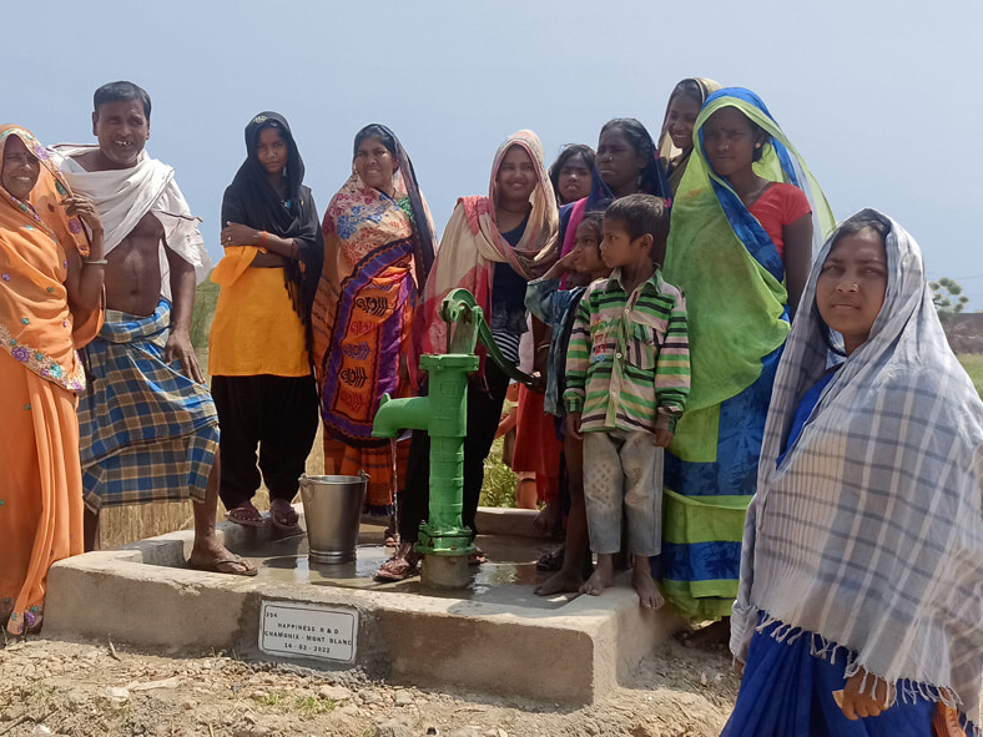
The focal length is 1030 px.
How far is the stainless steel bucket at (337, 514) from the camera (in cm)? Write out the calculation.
Edges: (333, 475), (333, 564)
Real size ≈ 36.7 cm
Apparent size = 564 − 475 = 89 px
Depth = focal length × real size ÷ apparent size = 1030 × 36.7 ÷ 89 = 424.7 cm
